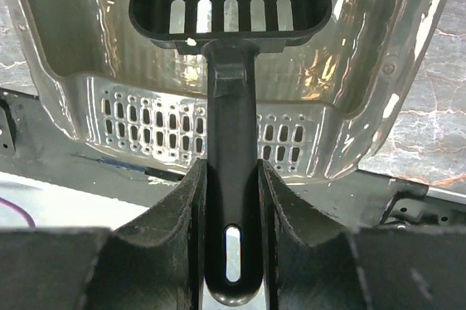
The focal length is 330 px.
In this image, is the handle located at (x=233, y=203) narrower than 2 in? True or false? True.
